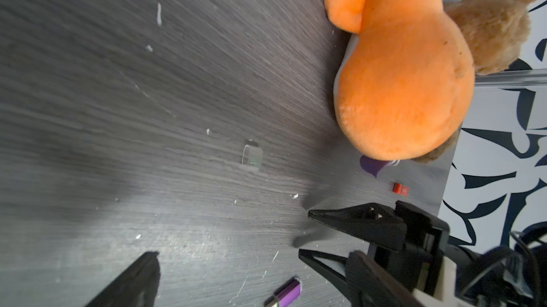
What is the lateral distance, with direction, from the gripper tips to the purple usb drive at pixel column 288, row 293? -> It's 0.040 meters right.
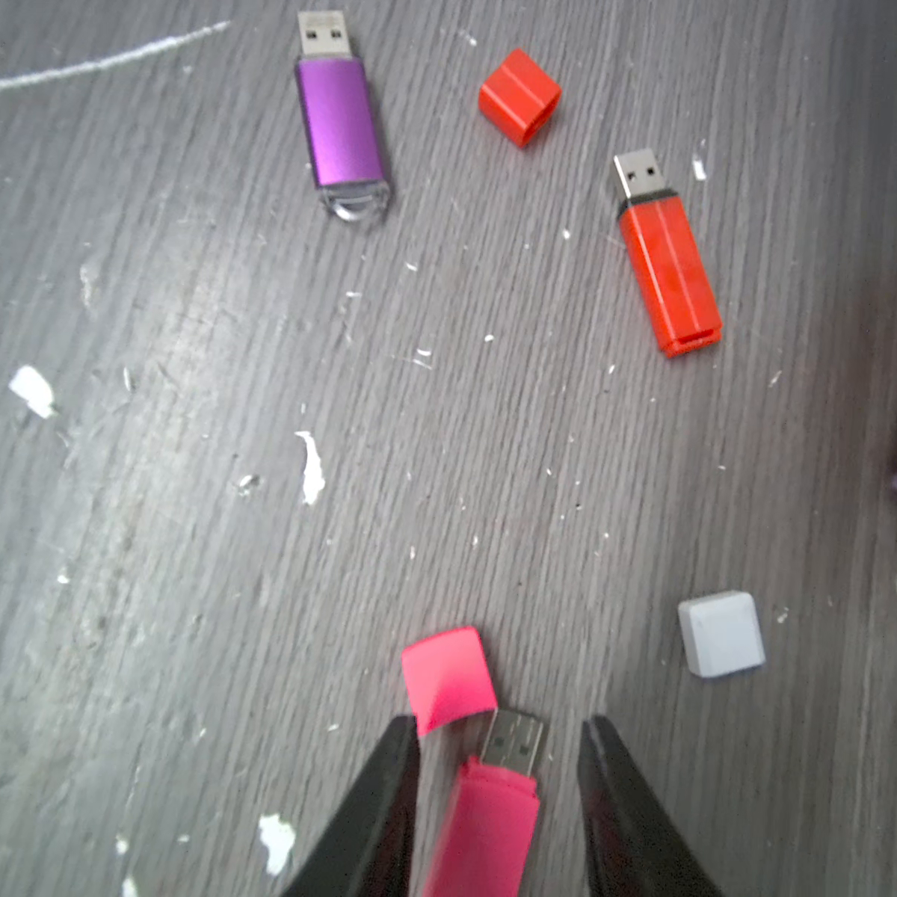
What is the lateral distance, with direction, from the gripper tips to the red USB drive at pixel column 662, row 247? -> It's 0.040 meters right.
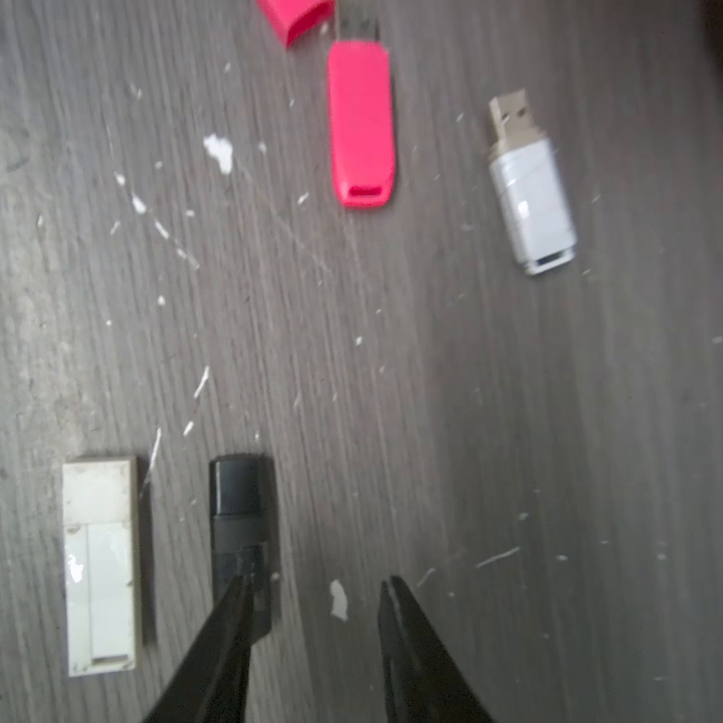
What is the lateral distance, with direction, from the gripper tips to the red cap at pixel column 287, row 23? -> It's 0.012 meters left.
